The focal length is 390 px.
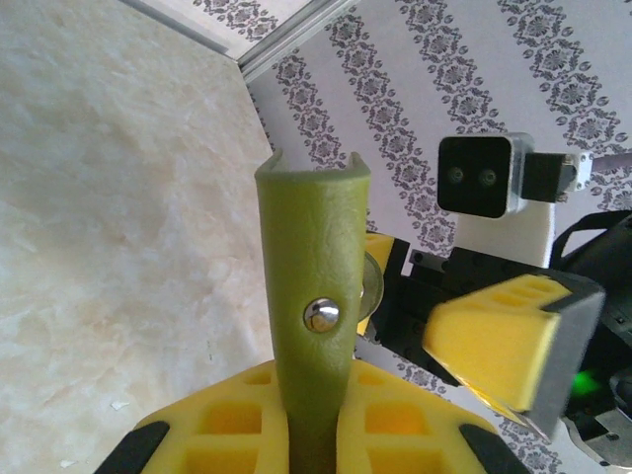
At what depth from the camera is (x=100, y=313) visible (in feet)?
1.09

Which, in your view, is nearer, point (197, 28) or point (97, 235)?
point (97, 235)

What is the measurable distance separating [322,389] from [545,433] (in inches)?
4.35

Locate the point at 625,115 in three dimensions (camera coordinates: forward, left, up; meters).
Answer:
(0.557, -0.458, 0.182)

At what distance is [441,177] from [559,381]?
115 millimetres

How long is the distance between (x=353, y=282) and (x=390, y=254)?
0.16 m

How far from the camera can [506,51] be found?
0.62m

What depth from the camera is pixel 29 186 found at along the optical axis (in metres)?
0.33

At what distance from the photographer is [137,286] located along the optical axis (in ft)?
1.23

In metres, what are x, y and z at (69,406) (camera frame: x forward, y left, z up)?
(0.286, 0.179, -0.124)

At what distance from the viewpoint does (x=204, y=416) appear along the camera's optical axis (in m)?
0.07

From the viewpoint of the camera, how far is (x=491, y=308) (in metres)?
0.12

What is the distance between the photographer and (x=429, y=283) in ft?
0.73

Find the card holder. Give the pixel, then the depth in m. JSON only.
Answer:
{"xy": [314, 267], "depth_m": 0.060}

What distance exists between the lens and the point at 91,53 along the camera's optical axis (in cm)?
44.4

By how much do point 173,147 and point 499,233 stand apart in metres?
0.42

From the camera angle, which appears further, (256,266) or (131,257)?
(256,266)

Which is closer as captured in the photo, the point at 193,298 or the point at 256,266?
the point at 193,298
